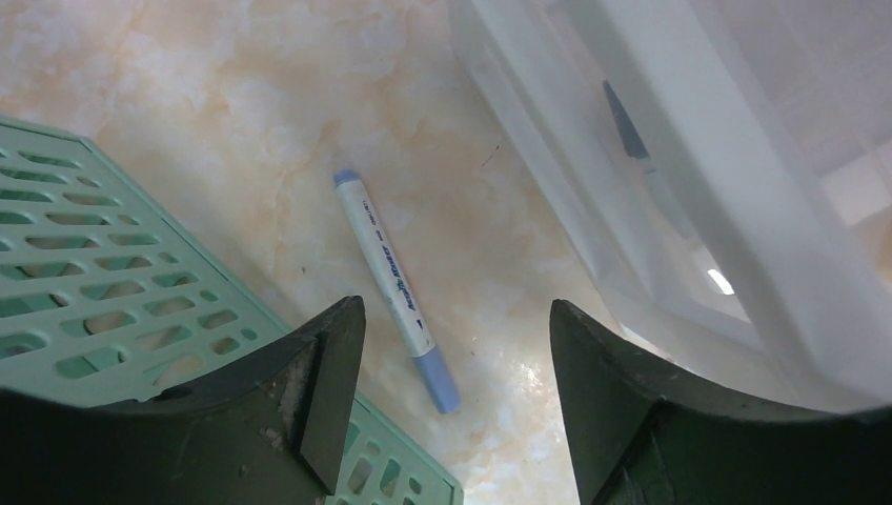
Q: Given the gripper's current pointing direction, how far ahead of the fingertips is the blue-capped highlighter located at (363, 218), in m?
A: 0.067
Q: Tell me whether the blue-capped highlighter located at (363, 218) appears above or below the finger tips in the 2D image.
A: above
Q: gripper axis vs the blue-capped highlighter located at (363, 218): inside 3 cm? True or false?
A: false
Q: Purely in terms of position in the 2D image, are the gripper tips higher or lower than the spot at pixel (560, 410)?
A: higher
